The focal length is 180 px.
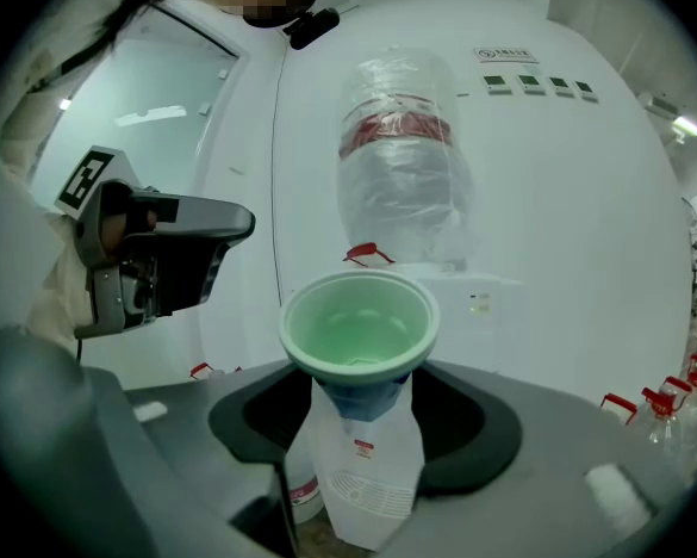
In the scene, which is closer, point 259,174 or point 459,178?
point 459,178

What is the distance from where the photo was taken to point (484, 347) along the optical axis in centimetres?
15.3

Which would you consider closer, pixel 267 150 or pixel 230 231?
pixel 230 231

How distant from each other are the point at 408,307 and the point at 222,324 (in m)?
0.877

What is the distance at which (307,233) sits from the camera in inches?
24.45

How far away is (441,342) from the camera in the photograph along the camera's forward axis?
6.80 inches

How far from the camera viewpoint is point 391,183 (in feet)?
0.800

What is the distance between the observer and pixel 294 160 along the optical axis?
0.652 m

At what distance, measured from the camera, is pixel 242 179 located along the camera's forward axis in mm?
787

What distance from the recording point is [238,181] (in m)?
0.773

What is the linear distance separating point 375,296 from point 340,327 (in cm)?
2.9

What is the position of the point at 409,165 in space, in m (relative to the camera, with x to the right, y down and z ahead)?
(0.089, -0.168, 0.227)

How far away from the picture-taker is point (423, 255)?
0.250 metres

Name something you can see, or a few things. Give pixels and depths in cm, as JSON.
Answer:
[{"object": "cup", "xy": [359, 336], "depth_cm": 10.8}]

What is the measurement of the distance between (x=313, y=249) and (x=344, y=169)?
1.155 ft

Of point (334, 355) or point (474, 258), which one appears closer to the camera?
point (334, 355)

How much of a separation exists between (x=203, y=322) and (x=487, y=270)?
1021 millimetres

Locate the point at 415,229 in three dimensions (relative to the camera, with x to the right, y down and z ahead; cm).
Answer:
(9.6, -7.1, 24.3)
